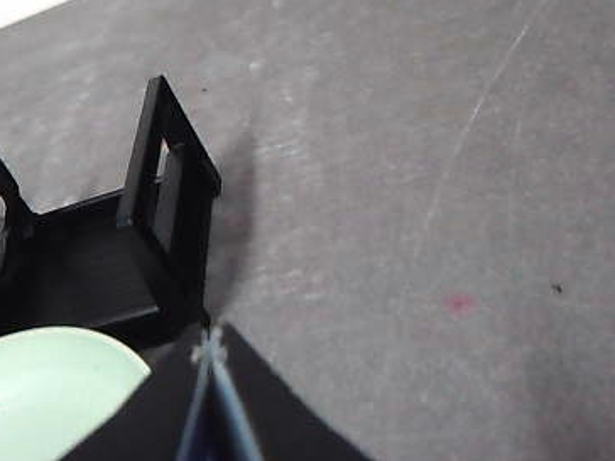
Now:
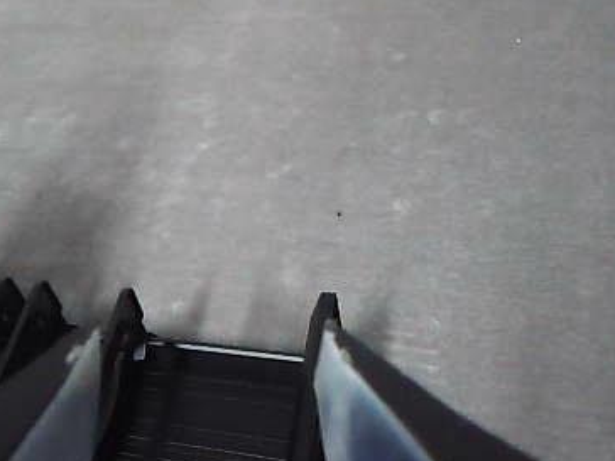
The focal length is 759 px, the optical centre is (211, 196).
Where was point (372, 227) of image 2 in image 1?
[233, 86]
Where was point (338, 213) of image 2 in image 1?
[203, 89]
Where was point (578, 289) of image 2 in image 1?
[412, 54]
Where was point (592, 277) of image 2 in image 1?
[423, 42]
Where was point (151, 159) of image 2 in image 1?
[41, 120]
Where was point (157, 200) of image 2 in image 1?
[48, 143]
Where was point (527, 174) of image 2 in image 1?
[359, 4]
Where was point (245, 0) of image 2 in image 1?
out of view
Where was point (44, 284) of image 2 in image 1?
out of view
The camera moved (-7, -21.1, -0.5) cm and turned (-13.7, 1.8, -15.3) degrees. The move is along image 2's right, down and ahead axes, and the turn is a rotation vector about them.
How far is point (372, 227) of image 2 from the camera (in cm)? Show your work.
In image 1: (233, 86)
Lens distortion: small
Without the rotation = (233, 86) rotated by (13.7, -1.8, 15.3) degrees = (265, -100)
Parallax in y = -100 - 227 = -327 px
Pixels from centre = -100 - 196 = -296 px
Depth = (focal length · move down - pixels from centre · move ahead) / parallax = (759 · (-21.1) - (-296) · (-0.5)) / (-327) = (-16014.9 - 148) / (-327) = -16162.9 / (-327) = 49.4 cm
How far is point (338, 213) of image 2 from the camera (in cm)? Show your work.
In image 1: (203, 89)
Lens distortion: small
Without the rotation = (203, 89) rotated by (13.7, -1.8, 15.3) degrees = (234, -106)
Parallax in y = -106 - 213 = -319 px
Pixels from centre = -106 - 196 = -302 px
Depth = (focal length · move down - pixels from centre · move ahead) / parallax = (759 · (-21.1) - (-302) · (-0.5)) / (-319) = (-16014.9 - 151) / (-319) = -16165.9 / (-319) = 50.7 cm
